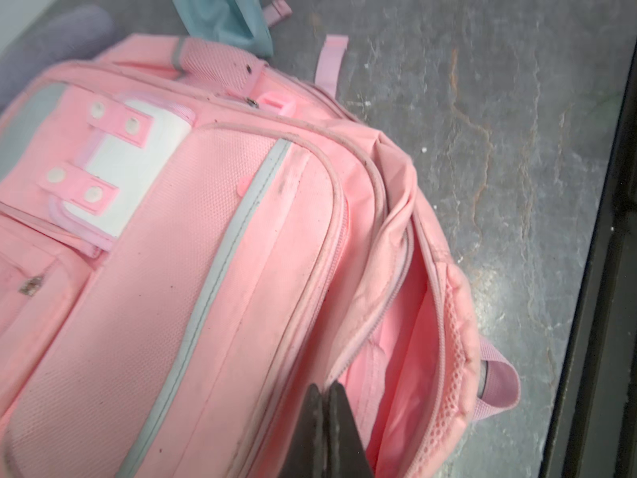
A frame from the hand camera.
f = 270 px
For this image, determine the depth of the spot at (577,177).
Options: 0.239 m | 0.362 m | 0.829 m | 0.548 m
0.239 m
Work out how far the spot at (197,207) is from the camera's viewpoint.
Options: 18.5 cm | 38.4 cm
18.5 cm
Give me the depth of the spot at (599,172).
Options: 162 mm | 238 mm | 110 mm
238 mm
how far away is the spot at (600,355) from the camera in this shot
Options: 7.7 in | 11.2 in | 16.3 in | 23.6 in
7.7 in
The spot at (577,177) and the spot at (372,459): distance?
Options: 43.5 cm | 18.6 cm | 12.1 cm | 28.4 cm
28.4 cm
